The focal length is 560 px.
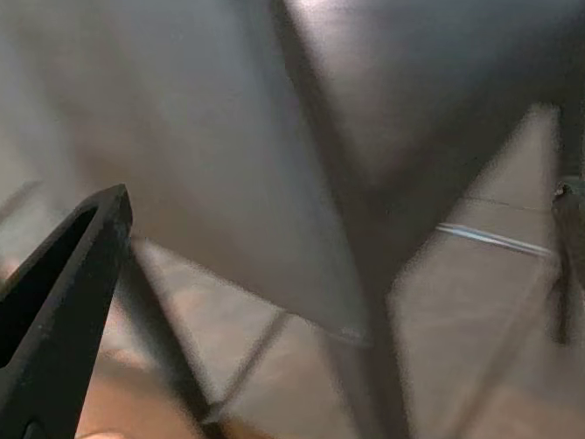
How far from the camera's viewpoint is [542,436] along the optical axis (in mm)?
739

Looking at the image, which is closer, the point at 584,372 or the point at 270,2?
the point at 270,2

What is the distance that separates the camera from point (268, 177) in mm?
271

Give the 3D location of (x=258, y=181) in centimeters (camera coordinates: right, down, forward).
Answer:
(-1.7, -1.9, 27.8)

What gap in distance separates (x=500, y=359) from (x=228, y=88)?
0.727m

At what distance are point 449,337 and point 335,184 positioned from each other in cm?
66.8

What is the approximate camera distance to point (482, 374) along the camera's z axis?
0.823 meters

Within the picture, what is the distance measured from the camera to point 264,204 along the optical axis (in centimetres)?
29.1

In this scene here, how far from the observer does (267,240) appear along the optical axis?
12.50 inches

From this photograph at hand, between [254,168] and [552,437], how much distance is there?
666 mm

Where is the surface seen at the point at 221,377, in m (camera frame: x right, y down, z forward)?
(-0.116, 0.261, 0.933)

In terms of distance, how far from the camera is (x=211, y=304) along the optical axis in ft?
3.452

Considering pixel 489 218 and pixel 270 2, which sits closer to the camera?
pixel 270 2

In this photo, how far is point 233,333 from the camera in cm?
99.3

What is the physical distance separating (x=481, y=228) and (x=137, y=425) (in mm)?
678

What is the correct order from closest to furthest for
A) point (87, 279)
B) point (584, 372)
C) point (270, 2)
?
point (87, 279) < point (270, 2) < point (584, 372)

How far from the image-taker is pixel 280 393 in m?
0.883

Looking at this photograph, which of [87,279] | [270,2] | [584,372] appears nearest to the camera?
[87,279]

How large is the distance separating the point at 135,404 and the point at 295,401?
0.276m

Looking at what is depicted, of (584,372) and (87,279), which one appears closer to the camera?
(87,279)

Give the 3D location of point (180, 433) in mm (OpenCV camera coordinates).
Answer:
(-174, 334, 881)

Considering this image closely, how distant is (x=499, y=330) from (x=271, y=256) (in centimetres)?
65.1

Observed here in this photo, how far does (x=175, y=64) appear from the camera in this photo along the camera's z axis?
25.6 centimetres
